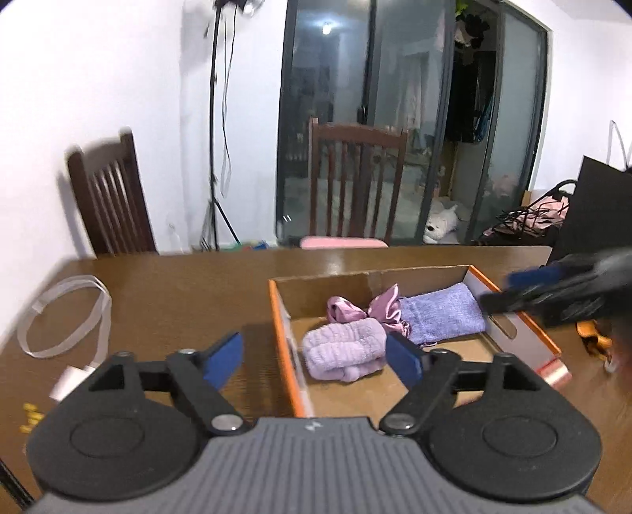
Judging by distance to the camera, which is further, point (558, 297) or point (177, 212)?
point (177, 212)

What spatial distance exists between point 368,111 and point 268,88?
66.2 centimetres

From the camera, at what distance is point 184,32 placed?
1171 millimetres

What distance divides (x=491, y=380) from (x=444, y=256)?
600 millimetres

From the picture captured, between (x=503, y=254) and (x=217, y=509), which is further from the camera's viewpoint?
(x=503, y=254)

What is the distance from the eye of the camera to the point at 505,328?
36.1 cm

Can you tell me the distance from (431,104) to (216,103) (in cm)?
147.8

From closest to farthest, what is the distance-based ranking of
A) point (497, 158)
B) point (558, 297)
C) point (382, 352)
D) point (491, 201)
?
point (558, 297) < point (382, 352) < point (497, 158) < point (491, 201)

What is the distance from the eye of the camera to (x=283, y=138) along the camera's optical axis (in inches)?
67.96

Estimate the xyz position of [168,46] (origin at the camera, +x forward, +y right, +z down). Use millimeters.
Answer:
(1029, -725, -1082)

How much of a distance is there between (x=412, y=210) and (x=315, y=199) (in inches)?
52.74

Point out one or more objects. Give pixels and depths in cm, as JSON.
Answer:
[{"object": "box", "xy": [283, 340], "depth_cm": 28.1}]

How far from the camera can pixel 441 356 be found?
0.097m

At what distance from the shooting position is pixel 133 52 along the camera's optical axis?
0.696 metres

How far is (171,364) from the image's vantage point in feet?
0.277

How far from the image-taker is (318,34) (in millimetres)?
1455

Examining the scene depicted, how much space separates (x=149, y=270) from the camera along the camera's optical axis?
48.8cm

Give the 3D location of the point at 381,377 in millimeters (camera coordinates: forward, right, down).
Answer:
(327, 79, 134)
